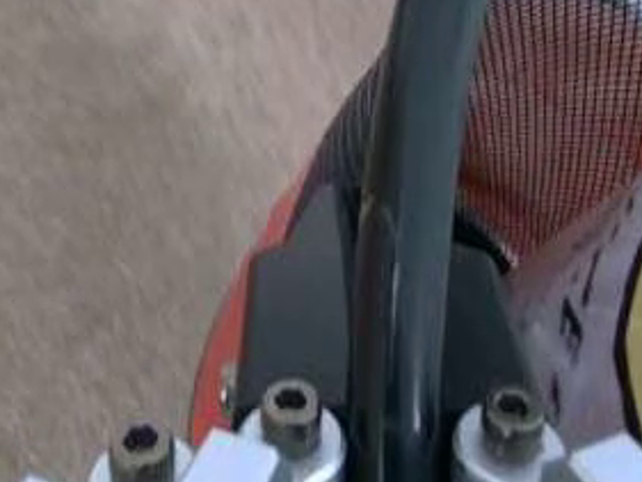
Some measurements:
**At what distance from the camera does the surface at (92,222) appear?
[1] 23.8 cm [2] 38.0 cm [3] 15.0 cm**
[2] 38.0 cm

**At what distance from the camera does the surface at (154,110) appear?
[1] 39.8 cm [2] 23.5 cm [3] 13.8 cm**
[1] 39.8 cm

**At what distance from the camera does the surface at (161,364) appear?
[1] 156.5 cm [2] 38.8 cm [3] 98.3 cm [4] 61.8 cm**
[2] 38.8 cm

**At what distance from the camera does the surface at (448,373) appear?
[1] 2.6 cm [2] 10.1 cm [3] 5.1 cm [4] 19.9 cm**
[2] 10.1 cm

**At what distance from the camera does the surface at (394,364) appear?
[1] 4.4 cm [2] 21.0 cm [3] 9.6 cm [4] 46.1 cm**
[3] 9.6 cm

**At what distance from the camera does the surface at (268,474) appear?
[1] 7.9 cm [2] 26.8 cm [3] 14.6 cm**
[1] 7.9 cm

